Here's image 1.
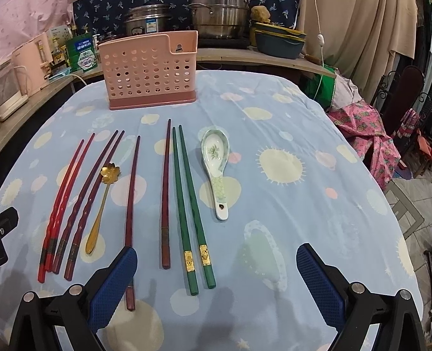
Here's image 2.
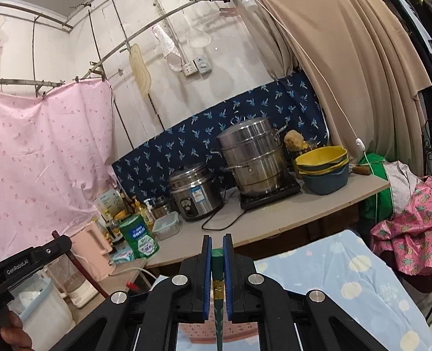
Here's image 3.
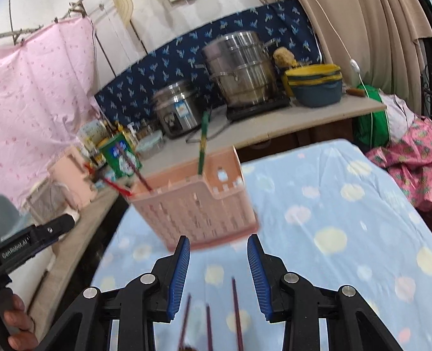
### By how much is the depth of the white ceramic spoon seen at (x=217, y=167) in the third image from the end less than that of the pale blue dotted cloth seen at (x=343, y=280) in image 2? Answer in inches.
3.6

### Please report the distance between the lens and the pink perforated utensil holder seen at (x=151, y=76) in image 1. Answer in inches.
12.7

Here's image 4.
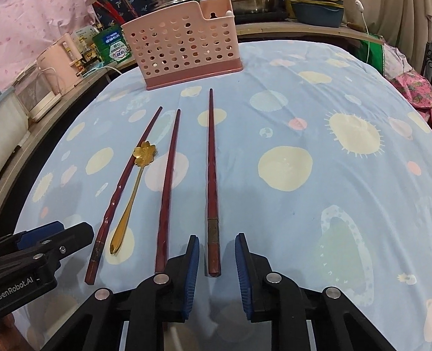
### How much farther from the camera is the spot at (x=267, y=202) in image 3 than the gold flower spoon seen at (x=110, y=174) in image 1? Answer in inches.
6.4

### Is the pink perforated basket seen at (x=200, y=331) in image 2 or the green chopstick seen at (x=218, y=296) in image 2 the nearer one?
green chopstick

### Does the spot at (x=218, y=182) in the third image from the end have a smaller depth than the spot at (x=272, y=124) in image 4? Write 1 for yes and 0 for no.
0

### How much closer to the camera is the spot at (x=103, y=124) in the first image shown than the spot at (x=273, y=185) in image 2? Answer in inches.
20.7

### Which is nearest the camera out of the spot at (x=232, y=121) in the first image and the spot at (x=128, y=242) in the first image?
spot at (x=128, y=242) in the first image

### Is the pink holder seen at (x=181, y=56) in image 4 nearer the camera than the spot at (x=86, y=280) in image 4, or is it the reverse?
spot at (x=86, y=280) in image 4

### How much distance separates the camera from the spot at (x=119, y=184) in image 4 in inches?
7.2

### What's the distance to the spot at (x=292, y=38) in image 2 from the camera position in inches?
33.4

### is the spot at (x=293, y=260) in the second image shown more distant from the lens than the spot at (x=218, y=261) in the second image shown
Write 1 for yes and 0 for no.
1

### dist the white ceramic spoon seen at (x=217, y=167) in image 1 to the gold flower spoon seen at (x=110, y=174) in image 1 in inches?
5.3

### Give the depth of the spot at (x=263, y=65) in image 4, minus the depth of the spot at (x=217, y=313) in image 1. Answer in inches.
6.9

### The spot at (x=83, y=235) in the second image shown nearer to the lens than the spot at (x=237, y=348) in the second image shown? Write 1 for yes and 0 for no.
0

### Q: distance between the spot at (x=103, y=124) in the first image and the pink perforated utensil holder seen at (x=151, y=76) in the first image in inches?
5.0

